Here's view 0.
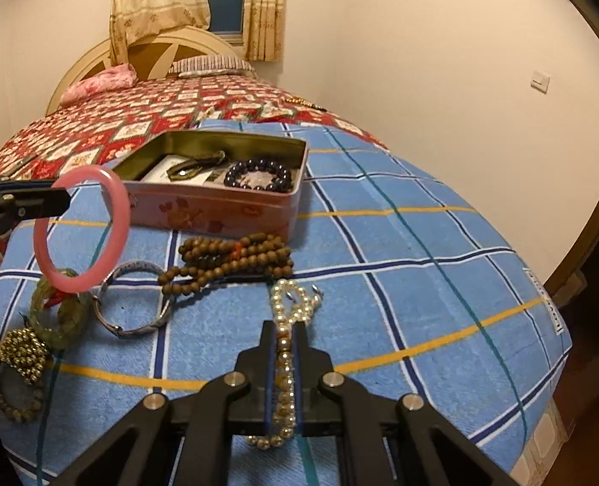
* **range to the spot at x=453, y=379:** 116 mm.
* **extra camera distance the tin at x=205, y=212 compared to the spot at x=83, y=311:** 66 mm.
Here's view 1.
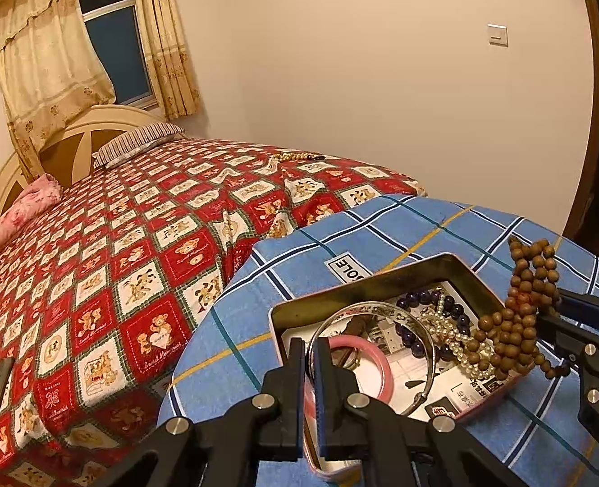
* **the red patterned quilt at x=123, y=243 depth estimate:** 460 mm.
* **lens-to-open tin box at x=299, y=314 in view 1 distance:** 241 mm.
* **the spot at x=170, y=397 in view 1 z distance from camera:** 199 mm.
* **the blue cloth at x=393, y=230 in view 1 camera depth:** 345 mm.
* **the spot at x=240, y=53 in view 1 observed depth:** 1395 mm.
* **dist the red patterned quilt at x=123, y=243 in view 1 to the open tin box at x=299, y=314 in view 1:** 411 mm.
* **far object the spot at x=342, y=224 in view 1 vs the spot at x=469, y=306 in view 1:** The spot at x=342, y=224 in view 1.
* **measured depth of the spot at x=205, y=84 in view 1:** 1490 mm.
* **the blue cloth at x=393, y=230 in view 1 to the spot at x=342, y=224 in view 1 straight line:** 68 mm.
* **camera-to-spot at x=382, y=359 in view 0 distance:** 128 mm.
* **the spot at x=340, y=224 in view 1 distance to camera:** 363 mm.
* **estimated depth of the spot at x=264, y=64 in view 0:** 1546 mm.
